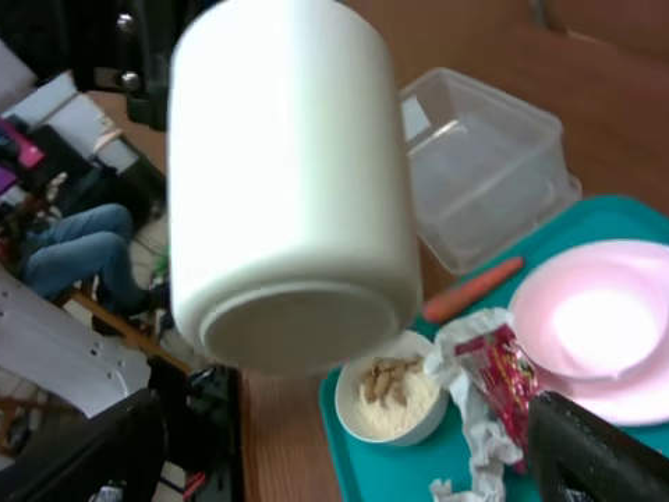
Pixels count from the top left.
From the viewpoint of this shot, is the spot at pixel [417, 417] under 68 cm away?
yes
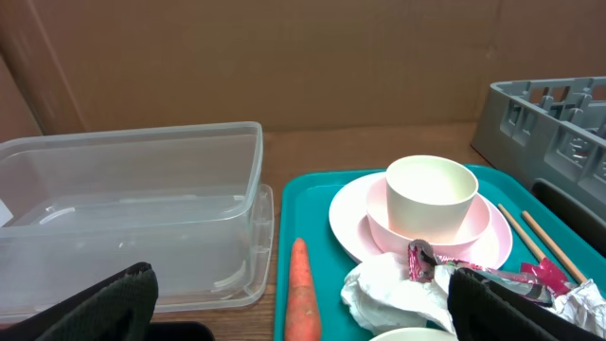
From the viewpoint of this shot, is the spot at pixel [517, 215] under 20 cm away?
no
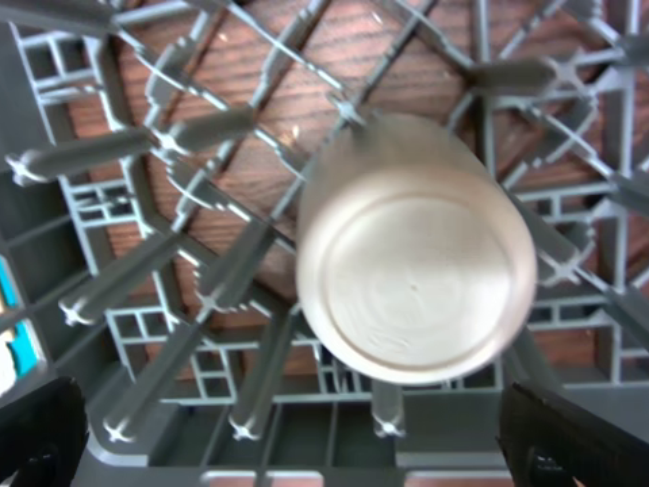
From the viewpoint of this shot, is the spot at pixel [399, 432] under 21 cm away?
yes
